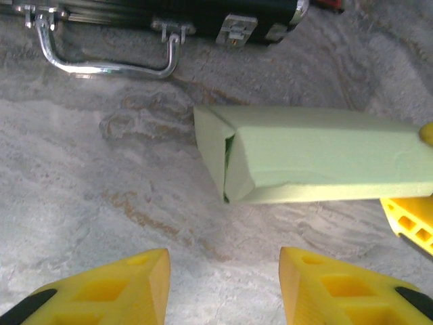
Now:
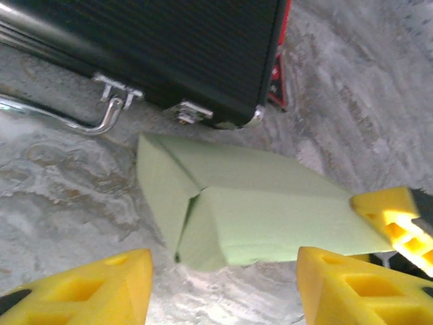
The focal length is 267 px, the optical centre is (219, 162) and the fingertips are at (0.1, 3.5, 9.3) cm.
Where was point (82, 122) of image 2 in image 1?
[155, 69]
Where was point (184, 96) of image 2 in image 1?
[226, 9]
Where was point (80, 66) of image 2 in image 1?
[139, 19]
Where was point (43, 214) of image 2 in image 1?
[146, 147]
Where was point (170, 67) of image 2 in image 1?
out of view
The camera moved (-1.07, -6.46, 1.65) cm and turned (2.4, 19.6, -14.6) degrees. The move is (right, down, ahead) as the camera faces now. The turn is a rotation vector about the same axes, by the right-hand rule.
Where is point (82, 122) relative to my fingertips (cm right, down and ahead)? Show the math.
Match in image 1: (155, 69)
Lens distortion: small
Without the rotation = (155, 69) rotated by (-2.4, -19.6, 14.6) degrees = (78, 42)
Shift in y = 42 - 122 = -80 px
Pixels from centre = 42 - 162 = -120 px
Depth = (focal length * move down - pixels from centre * move ahead) / shift = (267 * (-6.46) - (-120) * 1.65) / (-80) = (-1724.82 - (-198)) / (-80) = -1526.82 / (-80) = 19.1 cm
Right of the camera ~ -10.0 cm
Down from the camera ~ -2.9 cm
Offset = (right, down, depth) - fingertips = (-10.0, -2.9, 19.1) - (0.1, 3.5, 9.3) = (-10.1, -6.4, 9.8) cm
Would the fingertips close on that exact spot? no
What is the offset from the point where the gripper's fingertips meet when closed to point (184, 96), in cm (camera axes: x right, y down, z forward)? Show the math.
Match in image 1: (226, 9)
Lens distortion: small
Without the rotation = (226, 9) rotated by (-2.4, -19.6, 14.6) degrees = (172, 15)
Shift in y = 15 - 96 = -81 px
Pixels from centre = 15 - 162 = -147 px
Depth = (focal length * move down - pixels from centre * move ahead) / shift = (267 * (-6.46) - (-147) * 1.65) / (-81) = (-1724.82 - (-242.55)) / (-81) = -1482.27 / (-81) = 18.3 cm
Right of the camera = (x - centre x) * depth / focal length = (184 - 219) * 18.3 / 267 = -2.4 cm
Down from the camera = (y - centre y) * depth / focal length = (96 - 162) * 18.3 / 267 = -4.5 cm
Offset = (right, down, depth) - fingertips = (-2.4, -4.5, 18.3) - (0.1, 3.5, 9.3) = (-2.5, -8.0, 9.0) cm
Would the fingertips close on that exact spot? no
